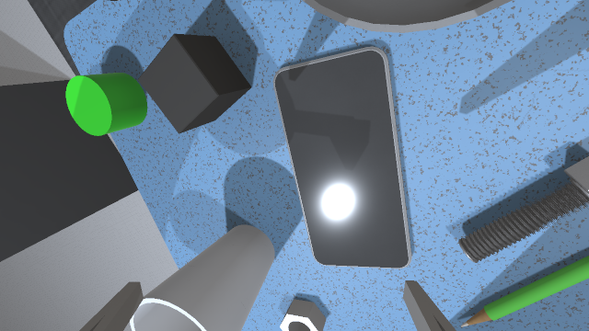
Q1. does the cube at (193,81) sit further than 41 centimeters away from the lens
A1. No

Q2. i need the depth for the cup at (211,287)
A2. Roughly 17.8 centimeters

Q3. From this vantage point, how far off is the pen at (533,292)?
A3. Roughly 17.9 centimeters

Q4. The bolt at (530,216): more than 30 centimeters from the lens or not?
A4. No

